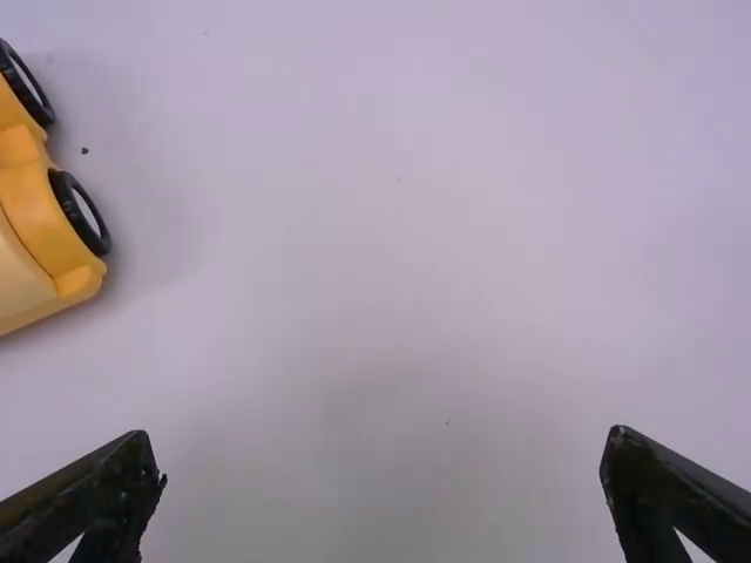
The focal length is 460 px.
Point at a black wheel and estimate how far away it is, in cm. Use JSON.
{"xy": [82, 214], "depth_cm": 12.7}
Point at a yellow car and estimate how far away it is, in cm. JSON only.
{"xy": [55, 241], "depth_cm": 12.0}
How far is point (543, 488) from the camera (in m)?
0.155
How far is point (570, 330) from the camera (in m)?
0.171
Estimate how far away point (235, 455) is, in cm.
14.1
